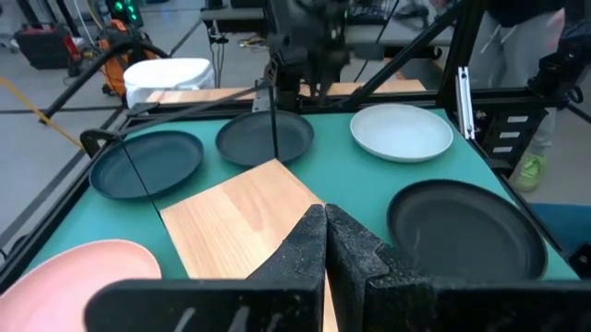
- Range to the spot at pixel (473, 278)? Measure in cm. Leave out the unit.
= 36.3
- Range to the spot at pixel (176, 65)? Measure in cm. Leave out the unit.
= 156.9
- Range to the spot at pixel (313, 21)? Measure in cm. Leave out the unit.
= 42.9
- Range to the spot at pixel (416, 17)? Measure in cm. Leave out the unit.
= 104.0
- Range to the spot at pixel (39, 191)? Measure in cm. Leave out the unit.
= 176.4
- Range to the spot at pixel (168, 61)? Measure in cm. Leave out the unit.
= 162.7
